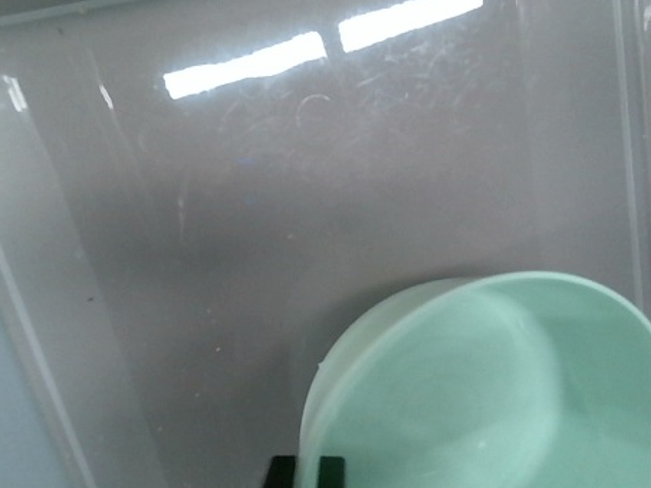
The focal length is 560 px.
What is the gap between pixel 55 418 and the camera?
18.5cm

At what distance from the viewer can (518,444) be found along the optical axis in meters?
0.196

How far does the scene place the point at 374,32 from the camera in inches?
6.88

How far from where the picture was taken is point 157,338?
18.5 centimetres

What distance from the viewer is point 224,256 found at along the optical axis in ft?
0.599

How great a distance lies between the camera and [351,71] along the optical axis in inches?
6.95

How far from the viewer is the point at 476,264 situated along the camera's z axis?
0.632 ft

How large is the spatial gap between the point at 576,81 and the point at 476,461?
0.448 feet

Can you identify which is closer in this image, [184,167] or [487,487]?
[184,167]

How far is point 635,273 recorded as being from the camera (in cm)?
20.1

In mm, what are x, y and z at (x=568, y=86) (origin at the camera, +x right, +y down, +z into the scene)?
(80, -52, 184)

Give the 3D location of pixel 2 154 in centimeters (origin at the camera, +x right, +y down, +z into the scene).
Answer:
(-9.6, -2.6, 16.9)

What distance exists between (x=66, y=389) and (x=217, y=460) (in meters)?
0.057

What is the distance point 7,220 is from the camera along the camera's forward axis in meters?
0.173

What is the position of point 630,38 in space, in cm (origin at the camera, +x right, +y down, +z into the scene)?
(10.1, -6.8, 18.4)

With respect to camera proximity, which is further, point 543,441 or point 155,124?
point 543,441

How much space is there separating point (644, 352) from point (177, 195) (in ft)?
0.490

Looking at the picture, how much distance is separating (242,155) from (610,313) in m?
0.120

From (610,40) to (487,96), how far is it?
45mm

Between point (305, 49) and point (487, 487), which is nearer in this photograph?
point (305, 49)

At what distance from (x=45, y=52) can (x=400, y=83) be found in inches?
4.14
